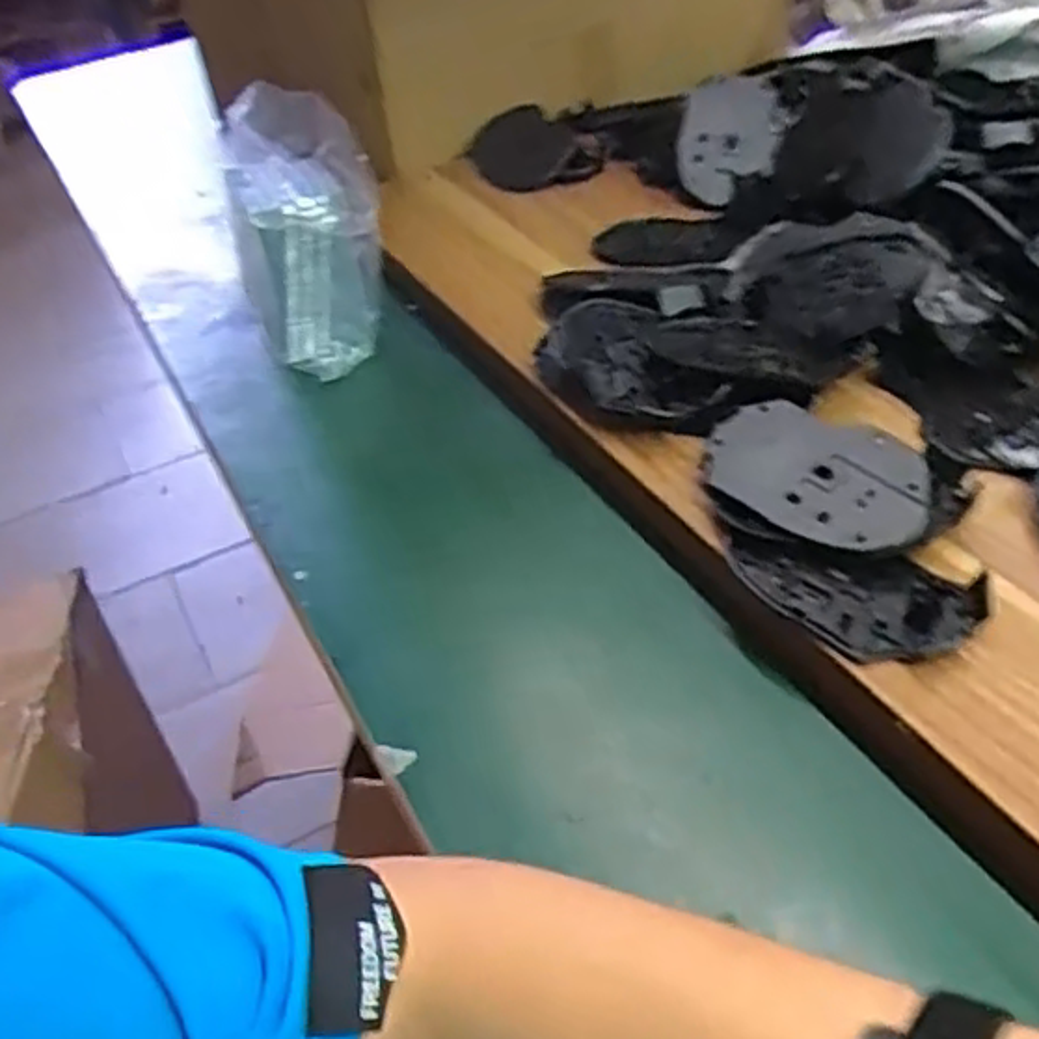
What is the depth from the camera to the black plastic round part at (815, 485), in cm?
50.5
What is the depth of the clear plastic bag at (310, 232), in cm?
69.8
